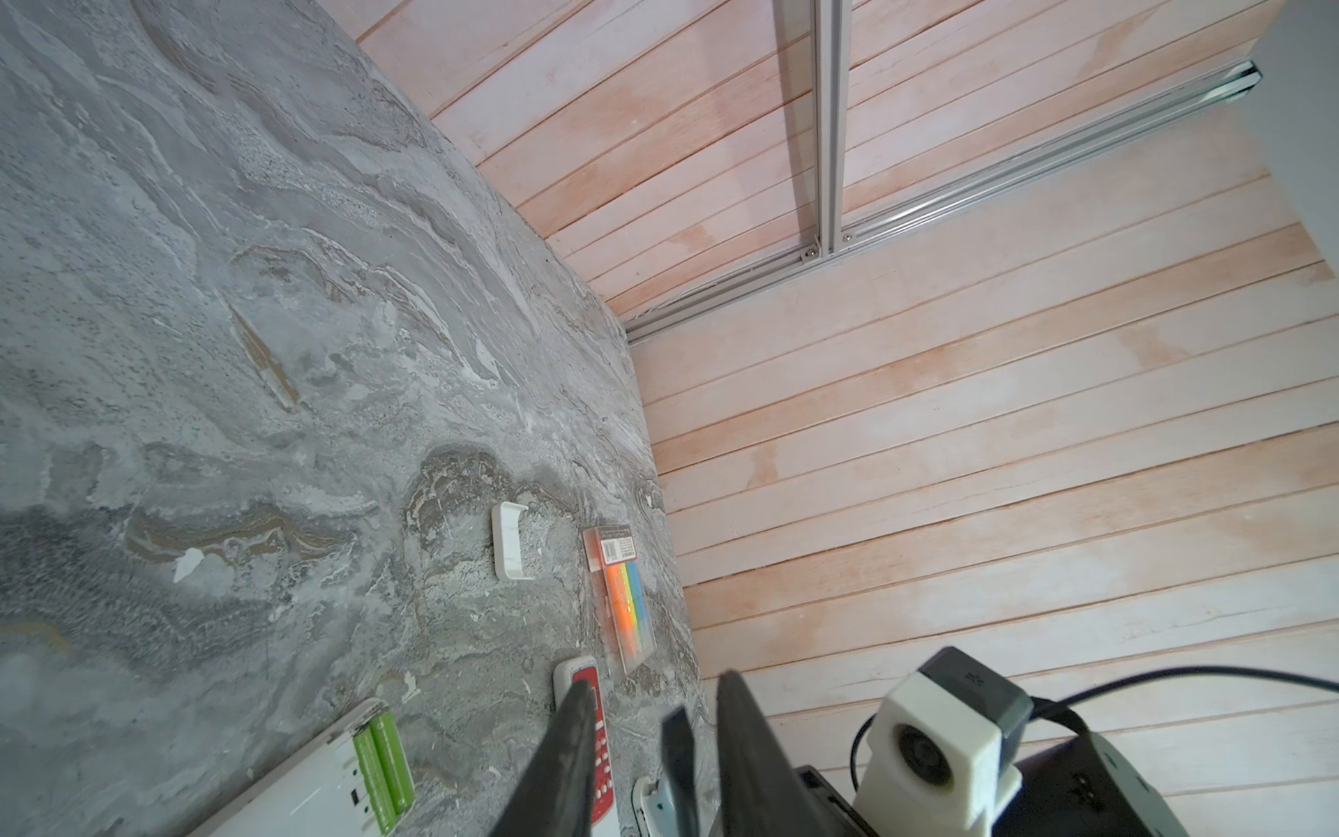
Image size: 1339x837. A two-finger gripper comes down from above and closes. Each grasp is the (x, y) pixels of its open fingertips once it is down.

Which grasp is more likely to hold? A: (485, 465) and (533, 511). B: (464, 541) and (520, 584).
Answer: B

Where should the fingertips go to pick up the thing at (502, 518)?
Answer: [[487, 598], [515, 492]]

